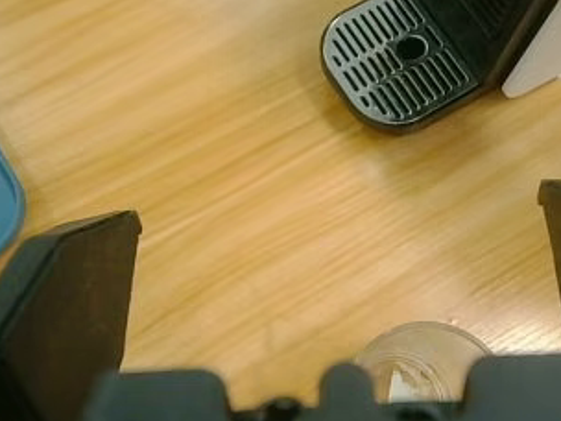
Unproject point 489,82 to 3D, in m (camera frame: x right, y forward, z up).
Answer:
(0.127, 0.328, 0.078)

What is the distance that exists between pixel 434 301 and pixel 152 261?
0.536 feet

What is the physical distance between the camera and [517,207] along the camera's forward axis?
1.069 ft

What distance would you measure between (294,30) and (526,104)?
0.16 m

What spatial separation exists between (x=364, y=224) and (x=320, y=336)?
72 millimetres

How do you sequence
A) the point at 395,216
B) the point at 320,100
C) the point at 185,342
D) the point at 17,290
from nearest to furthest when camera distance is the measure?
1. the point at 17,290
2. the point at 185,342
3. the point at 395,216
4. the point at 320,100

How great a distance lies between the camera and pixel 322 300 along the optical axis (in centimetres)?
30.9

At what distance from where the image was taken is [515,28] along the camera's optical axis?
0.28 m

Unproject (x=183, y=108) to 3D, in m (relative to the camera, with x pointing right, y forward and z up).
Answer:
(-0.059, 0.349, 0.062)

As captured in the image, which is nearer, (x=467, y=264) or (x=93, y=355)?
(x=93, y=355)

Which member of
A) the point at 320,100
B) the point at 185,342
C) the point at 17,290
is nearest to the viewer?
the point at 17,290

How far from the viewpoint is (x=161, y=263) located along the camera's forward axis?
1.039ft

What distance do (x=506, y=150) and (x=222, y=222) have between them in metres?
0.18

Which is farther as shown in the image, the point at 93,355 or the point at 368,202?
the point at 368,202

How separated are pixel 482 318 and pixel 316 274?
0.10 meters

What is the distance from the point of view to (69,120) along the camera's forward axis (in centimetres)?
34.6

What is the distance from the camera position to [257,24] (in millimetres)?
367

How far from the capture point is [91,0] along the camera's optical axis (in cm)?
37.3

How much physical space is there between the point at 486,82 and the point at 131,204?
0.22 meters

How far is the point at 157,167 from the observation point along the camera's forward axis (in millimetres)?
336

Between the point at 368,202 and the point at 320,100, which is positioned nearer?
the point at 368,202

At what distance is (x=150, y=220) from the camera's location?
32.5 cm

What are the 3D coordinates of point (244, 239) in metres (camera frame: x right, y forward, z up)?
(-0.021, 0.321, -0.017)
